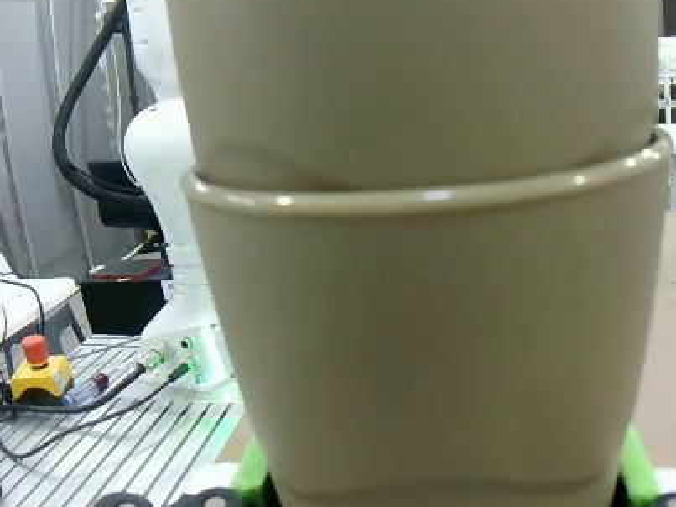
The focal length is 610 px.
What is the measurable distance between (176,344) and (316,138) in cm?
82.2

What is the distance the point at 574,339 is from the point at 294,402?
0.04m

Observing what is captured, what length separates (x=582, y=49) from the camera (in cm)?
5.7

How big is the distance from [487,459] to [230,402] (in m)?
0.77

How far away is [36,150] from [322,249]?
446.8 centimetres

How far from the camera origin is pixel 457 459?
0.244 feet

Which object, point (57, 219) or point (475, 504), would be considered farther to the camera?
point (57, 219)

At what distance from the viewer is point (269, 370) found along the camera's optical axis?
78mm

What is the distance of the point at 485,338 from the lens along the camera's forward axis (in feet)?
0.22

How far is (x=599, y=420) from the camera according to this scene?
7.7 cm

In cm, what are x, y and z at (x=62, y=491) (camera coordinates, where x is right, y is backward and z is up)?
(-33.2, -62.9, -28.3)

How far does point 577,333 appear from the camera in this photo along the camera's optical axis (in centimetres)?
6.8

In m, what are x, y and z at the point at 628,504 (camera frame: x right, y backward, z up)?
(0.050, -0.092, -0.045)

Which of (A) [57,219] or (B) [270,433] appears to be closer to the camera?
(B) [270,433]

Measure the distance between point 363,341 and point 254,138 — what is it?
2.6 cm

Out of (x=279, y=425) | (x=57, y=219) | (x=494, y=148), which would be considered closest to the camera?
(x=494, y=148)

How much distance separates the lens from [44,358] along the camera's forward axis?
2.732 ft

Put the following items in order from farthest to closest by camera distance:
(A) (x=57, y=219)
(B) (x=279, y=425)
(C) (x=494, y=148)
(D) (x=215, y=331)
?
(A) (x=57, y=219) > (D) (x=215, y=331) > (B) (x=279, y=425) > (C) (x=494, y=148)

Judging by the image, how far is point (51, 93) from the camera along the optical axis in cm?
398.9

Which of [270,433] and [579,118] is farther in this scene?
[270,433]

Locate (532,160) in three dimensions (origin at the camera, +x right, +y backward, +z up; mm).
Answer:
(20, -59, 10)

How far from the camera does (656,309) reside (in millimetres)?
569
